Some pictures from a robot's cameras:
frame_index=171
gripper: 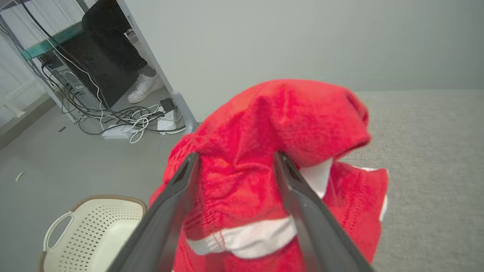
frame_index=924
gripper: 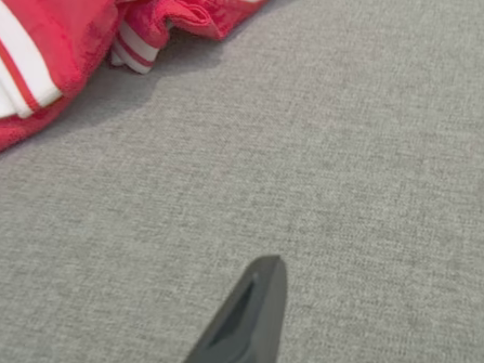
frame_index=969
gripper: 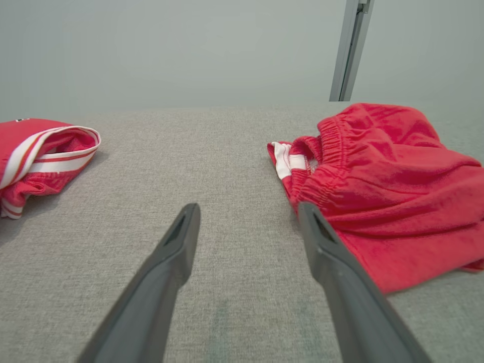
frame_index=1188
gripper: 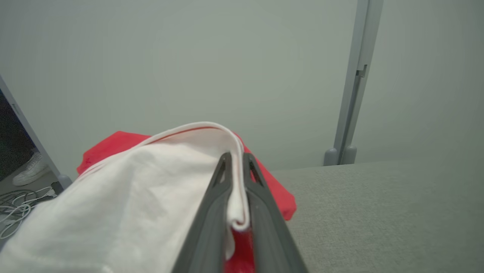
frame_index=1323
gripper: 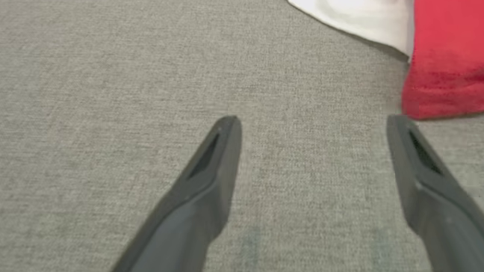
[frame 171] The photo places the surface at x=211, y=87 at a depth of 64.5 cm.
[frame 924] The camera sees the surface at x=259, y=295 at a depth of 9.4 cm.
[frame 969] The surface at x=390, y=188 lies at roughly 14.8 cm from the camera.
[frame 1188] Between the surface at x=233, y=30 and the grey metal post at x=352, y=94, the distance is 38.8 cm.
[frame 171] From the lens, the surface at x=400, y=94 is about 27.4 cm away.
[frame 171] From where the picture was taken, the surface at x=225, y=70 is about 58.1 cm away.
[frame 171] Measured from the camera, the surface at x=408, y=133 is 21.3 cm away.
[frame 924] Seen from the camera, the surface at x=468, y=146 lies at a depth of 18.2 cm.
